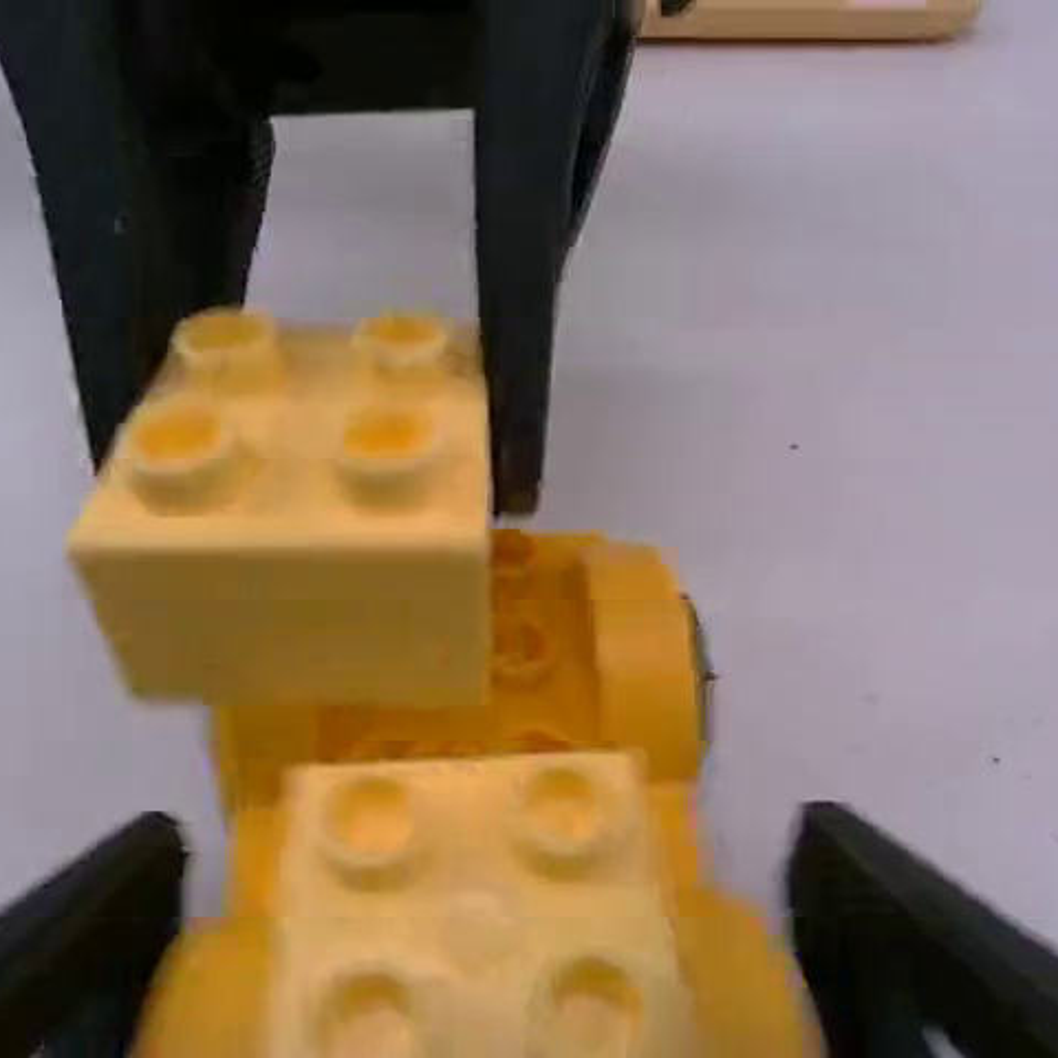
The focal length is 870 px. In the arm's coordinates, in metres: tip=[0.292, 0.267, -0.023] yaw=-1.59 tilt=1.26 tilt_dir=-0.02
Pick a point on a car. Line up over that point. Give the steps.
Car: at (644, 664)
Where the gripper would land: (493, 856)
Gap right in the image: about 0.017 m
Gap up in the image: about 0.015 m
Image right, in the arm's axes = (cos(yaw), sin(yaw)) = (cos(-1.59), sin(-1.59)) = (-0.019, -1.000)
Image up, in the arm's axes = (-sin(yaw), cos(yaw)) = (1.000, -0.019)
Move = gap right * image right + gap up * image up = 0.017 * (-0.019, -1.000) + 0.015 * (1.000, -0.019) = (0.015, -0.017) m
Goal = tip + move = (0.292, 0.267) + (0.015, -0.017) = (0.307, 0.250) m
Length of the move = sqrt(0.015^2 + (-0.017)^2) = 0.023 m
Lined up before the move (within 0.02 m)? 0.023 >= 0.02, so no
